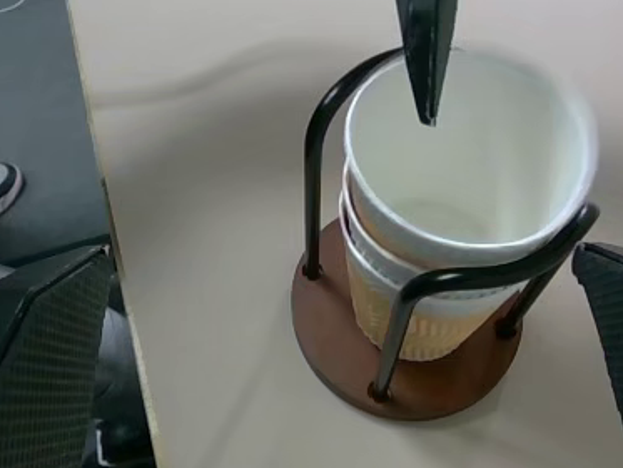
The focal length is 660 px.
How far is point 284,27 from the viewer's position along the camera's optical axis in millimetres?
396

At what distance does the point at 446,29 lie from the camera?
173 mm

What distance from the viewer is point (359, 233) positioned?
0.696 ft

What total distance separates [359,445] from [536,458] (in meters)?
0.072

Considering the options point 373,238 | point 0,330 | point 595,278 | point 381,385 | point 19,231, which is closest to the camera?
point 0,330

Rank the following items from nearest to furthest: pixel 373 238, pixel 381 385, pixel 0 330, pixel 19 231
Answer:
pixel 0 330 → pixel 373 238 → pixel 381 385 → pixel 19 231

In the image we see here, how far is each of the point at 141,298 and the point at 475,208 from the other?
0.160 meters

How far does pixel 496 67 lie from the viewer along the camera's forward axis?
0.210 metres

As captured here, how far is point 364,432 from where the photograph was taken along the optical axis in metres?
0.283

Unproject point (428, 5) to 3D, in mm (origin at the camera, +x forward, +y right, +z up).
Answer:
(166, 30, 58)

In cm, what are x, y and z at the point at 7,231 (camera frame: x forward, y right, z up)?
(111.3, -52.5, 0.4)

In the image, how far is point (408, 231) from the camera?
0.186 meters

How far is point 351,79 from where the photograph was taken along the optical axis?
0.705 ft

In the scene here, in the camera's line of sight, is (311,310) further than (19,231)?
No

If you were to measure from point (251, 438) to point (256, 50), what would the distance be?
221mm

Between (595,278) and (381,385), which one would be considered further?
(381,385)

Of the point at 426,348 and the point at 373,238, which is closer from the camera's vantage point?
the point at 373,238

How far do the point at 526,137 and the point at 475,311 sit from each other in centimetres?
6.0

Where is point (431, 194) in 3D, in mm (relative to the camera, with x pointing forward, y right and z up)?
(250, 45, 15)

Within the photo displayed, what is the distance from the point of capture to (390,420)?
11.22 inches

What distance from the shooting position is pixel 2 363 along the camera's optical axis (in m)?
0.066

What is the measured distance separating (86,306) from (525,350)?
0.246 meters

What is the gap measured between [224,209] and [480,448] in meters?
0.161
